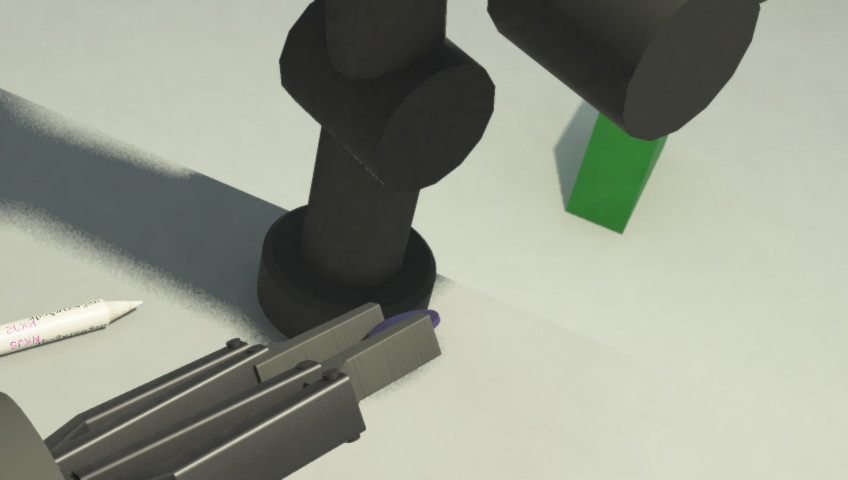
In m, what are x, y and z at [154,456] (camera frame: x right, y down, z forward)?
(-0.068, 0.055, 0.325)

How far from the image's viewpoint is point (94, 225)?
2.283 ft

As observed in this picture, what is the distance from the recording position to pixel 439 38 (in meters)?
0.563

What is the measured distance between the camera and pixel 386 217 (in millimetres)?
620

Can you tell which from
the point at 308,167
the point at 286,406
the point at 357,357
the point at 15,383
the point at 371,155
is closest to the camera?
the point at 286,406

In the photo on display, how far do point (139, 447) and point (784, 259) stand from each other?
2.103 metres

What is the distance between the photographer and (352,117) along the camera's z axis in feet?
1.865

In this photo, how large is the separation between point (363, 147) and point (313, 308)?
0.339 ft

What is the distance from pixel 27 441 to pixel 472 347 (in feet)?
1.301

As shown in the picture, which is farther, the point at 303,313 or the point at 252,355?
the point at 303,313

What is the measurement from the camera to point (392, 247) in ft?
2.096

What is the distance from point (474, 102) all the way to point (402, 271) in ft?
0.378

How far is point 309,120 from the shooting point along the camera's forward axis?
2341mm

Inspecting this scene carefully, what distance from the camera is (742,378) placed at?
2.043m

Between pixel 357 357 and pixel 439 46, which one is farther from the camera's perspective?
pixel 439 46

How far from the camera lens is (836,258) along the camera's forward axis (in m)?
2.334

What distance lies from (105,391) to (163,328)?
0.051 metres

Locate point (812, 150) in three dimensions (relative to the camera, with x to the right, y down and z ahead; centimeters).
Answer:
(78.5, -18.1, 259.5)

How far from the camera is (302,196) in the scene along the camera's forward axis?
2.173m

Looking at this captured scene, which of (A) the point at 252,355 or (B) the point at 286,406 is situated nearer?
(B) the point at 286,406

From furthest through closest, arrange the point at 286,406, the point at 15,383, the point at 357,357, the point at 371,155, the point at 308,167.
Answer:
the point at 308,167 → the point at 15,383 → the point at 371,155 → the point at 357,357 → the point at 286,406

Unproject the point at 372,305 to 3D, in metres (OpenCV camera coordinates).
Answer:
(-0.016, 0.020, 0.390)

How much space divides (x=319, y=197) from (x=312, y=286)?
47mm
